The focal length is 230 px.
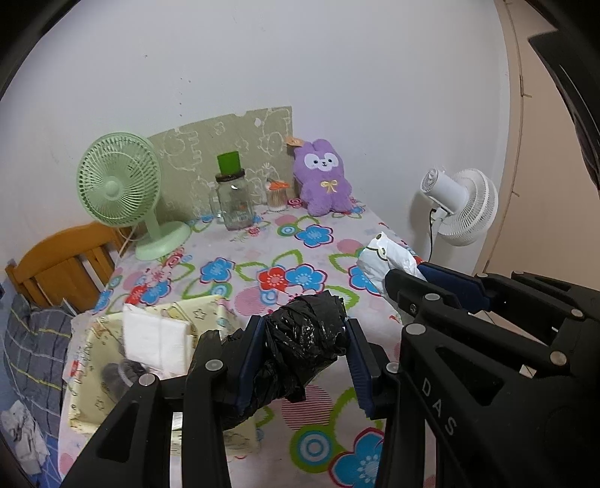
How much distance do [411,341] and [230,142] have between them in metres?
0.65

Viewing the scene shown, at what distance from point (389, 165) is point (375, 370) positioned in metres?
0.79

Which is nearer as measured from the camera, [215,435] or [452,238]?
[215,435]

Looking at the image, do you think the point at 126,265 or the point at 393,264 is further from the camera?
the point at 126,265

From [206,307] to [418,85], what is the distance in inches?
34.59

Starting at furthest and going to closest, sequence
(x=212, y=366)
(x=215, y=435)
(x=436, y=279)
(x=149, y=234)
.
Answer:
(x=149, y=234) > (x=436, y=279) > (x=212, y=366) > (x=215, y=435)

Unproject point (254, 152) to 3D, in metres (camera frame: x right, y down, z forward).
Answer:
(-0.137, -0.311, 0.595)

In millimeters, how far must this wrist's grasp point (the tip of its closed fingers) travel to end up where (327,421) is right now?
161

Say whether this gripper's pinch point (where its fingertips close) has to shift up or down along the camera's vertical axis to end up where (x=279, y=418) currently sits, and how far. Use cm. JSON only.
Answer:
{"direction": "down", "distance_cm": 13.9}

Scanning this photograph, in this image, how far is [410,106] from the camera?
1.923 feet

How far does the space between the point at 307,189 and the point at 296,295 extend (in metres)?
0.32

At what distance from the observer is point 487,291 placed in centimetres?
9.1

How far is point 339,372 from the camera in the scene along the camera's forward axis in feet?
0.84

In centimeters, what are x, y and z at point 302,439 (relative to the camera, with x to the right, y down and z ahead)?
(0.0, 18.8, 19.2)

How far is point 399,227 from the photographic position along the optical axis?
0.88 m

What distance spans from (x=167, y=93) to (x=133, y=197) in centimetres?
32.7

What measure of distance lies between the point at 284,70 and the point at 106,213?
22.45 inches

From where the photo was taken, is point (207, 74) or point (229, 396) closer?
point (229, 396)

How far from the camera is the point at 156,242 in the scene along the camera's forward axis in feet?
1.69

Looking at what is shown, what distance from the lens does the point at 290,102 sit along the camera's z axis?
528mm

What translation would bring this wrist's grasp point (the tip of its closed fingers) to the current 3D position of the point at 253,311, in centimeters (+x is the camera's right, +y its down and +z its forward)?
(-7.5, 4.1, 21.6)

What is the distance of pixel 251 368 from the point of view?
0.08 meters

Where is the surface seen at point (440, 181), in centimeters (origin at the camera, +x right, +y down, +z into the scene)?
(42.7, -25.3, 59.4)

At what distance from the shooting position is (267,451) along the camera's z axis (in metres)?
0.18

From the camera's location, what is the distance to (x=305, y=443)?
0.620ft

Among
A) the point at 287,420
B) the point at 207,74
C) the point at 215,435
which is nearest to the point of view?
the point at 215,435

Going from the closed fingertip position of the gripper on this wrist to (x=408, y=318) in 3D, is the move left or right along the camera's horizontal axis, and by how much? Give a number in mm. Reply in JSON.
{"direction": "right", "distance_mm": 60}
